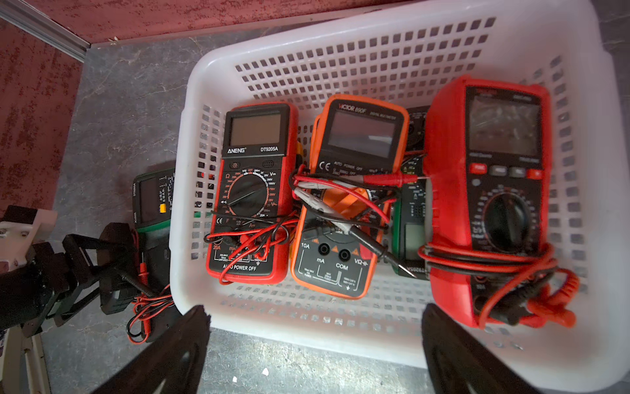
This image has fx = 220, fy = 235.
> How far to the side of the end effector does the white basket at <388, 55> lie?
7.4 cm right
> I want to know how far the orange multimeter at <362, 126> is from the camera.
about 20.3 cm
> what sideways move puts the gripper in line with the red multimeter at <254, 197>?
6.1 cm left
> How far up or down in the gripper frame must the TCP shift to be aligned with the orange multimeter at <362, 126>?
4.8 cm up
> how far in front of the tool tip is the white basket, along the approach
about 18.8 cm
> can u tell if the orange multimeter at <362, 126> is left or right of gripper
right
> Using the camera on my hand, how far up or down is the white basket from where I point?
10.4 cm up
